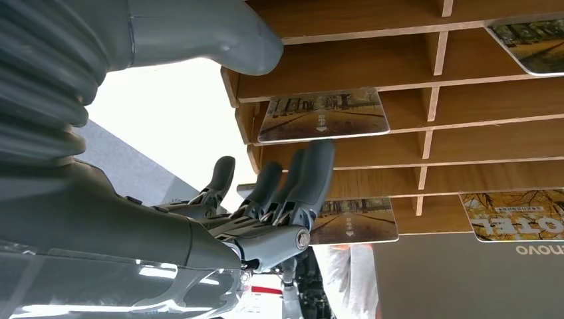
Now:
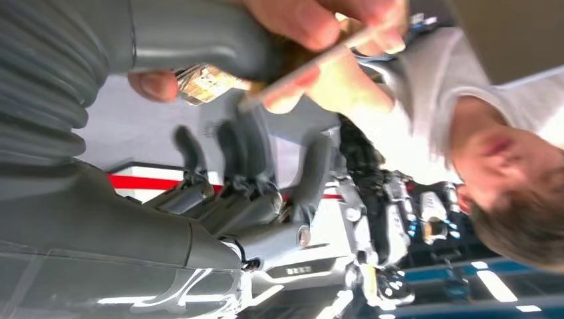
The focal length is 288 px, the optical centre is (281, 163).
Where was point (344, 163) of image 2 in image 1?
[295, 267]
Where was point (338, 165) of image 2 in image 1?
[289, 268]
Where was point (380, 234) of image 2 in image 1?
out of view
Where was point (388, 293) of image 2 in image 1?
out of view
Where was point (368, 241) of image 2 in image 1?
out of view
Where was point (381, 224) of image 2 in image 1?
out of view
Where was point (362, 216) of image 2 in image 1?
out of view
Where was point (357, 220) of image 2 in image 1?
out of view
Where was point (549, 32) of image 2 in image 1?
out of view
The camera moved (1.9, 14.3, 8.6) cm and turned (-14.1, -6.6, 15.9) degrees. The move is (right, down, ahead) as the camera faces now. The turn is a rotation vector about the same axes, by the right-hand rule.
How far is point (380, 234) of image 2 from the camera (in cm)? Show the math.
In image 1: out of view, so can't triangulate
Depth by eye ≈ 180.4 cm
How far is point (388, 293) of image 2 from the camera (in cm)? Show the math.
In image 1: out of view, so can't triangulate
Depth by eye ≈ 185.4 cm
